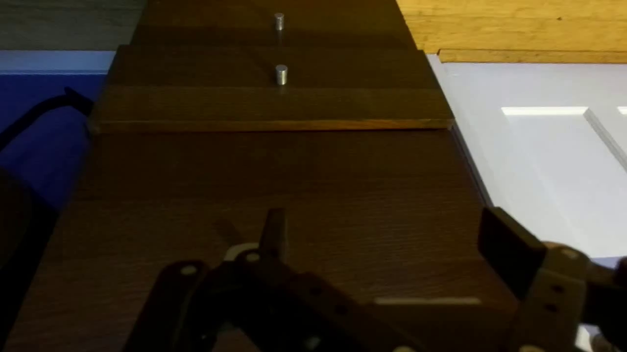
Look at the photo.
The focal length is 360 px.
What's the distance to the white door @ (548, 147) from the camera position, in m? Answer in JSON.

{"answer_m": 0.919}

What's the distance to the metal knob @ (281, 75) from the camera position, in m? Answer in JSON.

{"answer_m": 0.374}

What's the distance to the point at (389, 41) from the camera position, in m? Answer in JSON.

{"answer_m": 0.436}

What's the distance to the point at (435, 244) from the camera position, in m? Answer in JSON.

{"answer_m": 0.287}

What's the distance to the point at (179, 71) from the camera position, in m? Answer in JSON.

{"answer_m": 0.379}

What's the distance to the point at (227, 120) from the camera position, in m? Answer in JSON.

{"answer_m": 0.340}

